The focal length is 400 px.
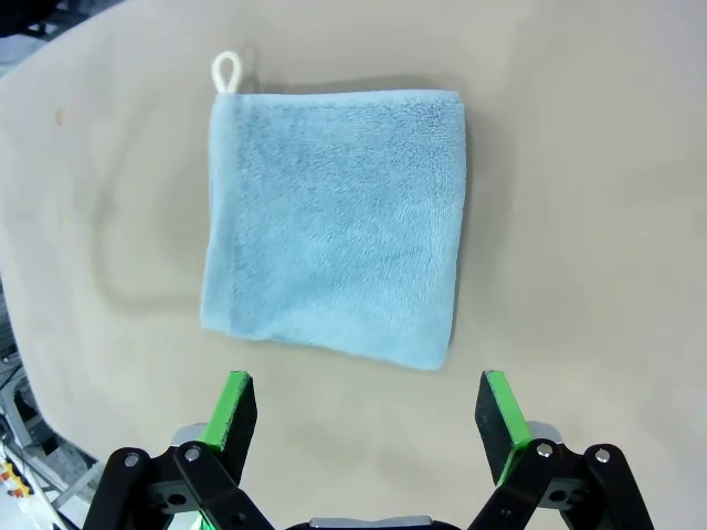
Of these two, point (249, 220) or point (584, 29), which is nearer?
point (584, 29)

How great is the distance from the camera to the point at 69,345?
43.0cm

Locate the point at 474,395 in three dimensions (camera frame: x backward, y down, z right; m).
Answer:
(-0.274, 0.088, 0.086)

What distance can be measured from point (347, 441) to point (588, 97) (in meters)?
0.314

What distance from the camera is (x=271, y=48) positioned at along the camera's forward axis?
248mm

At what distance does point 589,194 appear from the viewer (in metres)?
0.213

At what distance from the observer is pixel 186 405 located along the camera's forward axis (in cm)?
37.7

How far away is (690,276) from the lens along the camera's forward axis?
0.201 metres

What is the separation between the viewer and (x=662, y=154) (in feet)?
0.622

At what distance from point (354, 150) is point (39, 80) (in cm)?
41.8

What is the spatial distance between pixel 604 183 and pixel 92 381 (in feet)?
1.901

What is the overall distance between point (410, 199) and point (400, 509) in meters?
0.280

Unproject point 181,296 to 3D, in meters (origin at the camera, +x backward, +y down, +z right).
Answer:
(-0.333, 0.019, -0.154)

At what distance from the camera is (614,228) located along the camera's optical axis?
213 millimetres

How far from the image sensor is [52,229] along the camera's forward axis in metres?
0.379

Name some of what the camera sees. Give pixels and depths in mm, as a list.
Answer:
- towel [337, 222]: 268 mm

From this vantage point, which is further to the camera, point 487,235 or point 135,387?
point 135,387

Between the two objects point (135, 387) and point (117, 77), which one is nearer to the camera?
point (117, 77)
